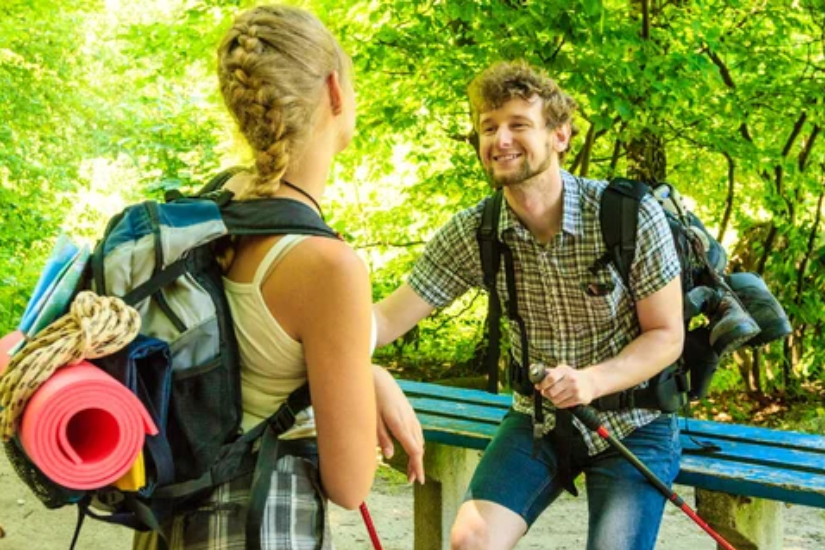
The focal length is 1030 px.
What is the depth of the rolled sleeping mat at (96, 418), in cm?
141.0
